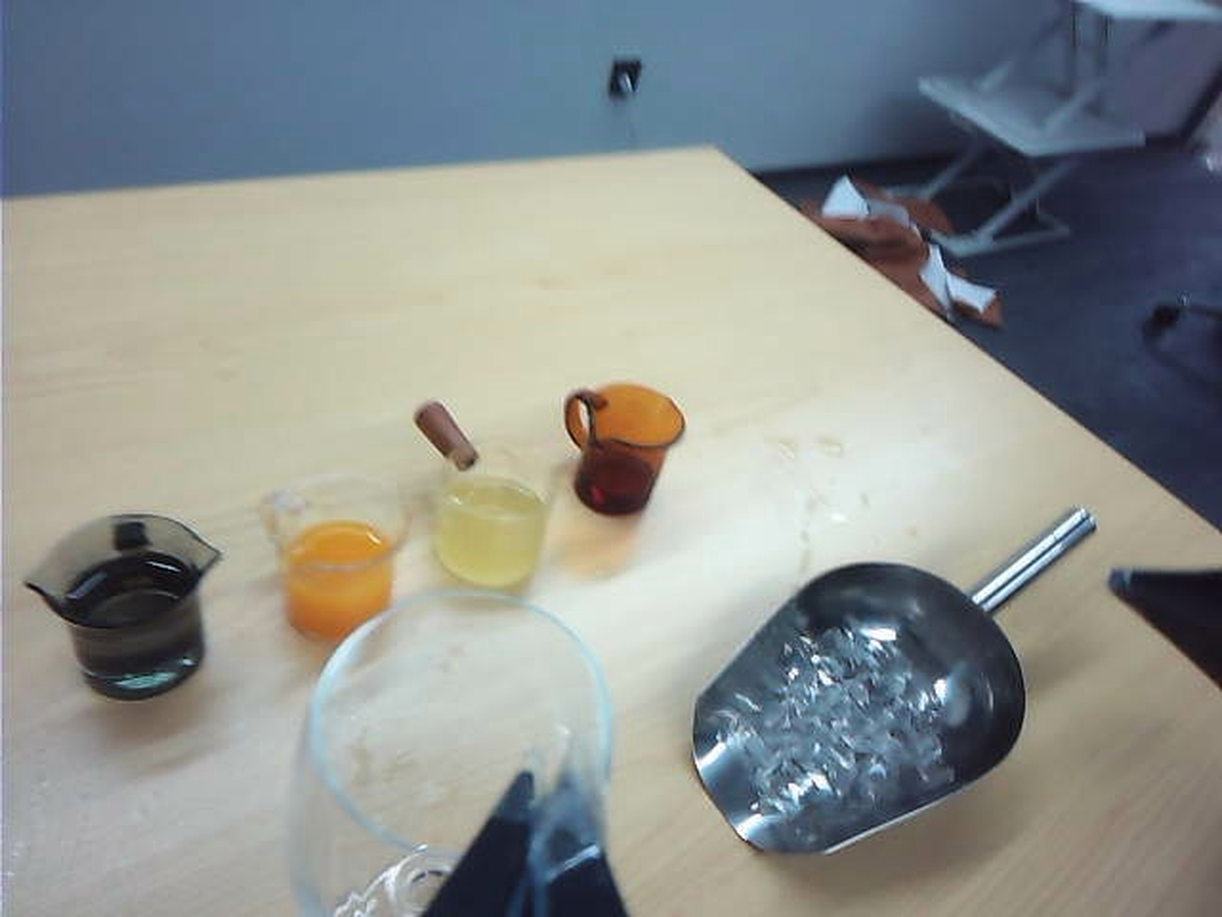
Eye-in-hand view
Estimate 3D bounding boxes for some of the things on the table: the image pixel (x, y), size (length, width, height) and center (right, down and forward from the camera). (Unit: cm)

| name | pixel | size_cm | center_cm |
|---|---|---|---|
| dark glass pitcher | [125, 587] | [5.8, 5.4, 6.0] | [-20.3, 6.7, 37.6] |
| orange juice cup | [337, 537] | [6.1, 6.0, 5.3] | [-12.9, 5.1, 42.3] |
| metal ice scoop | [877, 694] | [24.3, 11.7, 5.8] | [15.7, 11.1, 44.9] |
| amber glass cup | [625, 434] | [7.0, 5.7, 6.2] | [0.0, -0.5, 52.0] |

